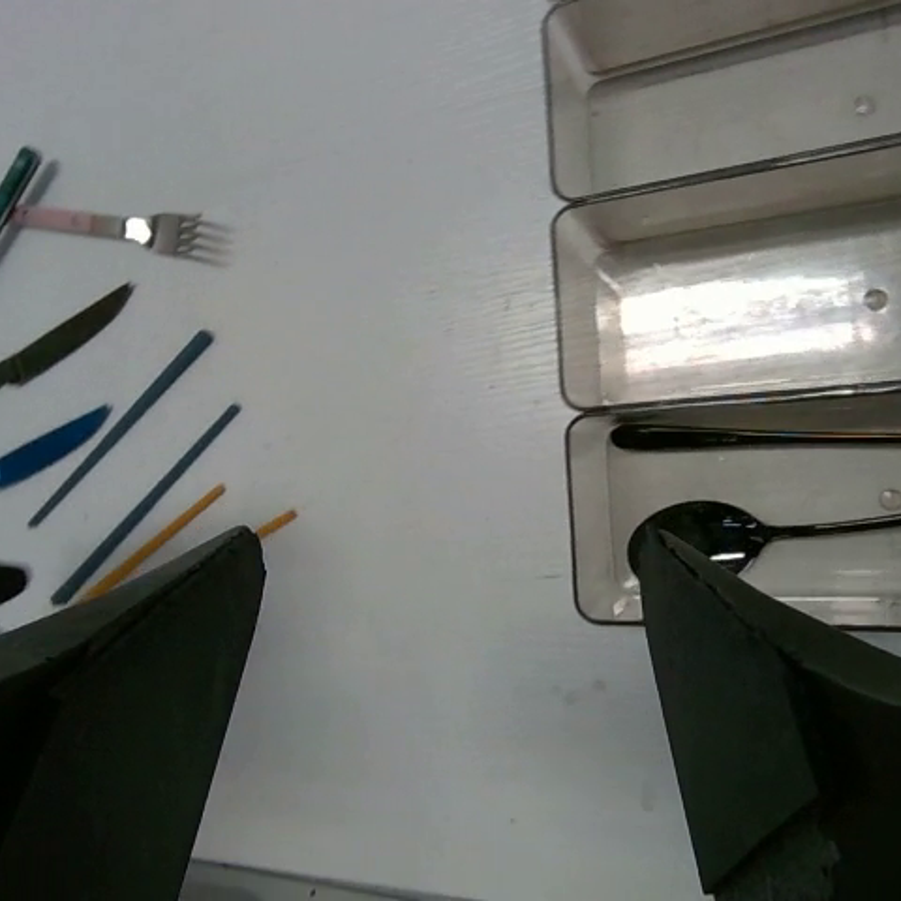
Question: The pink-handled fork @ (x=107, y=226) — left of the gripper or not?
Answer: Yes.

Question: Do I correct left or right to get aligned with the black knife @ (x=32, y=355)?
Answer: Left.

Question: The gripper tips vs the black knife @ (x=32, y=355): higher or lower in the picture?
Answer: Lower.

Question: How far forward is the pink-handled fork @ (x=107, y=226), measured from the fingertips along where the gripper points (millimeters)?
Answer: ~304mm.

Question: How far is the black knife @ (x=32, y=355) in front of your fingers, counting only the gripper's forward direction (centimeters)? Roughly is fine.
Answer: ~26cm.

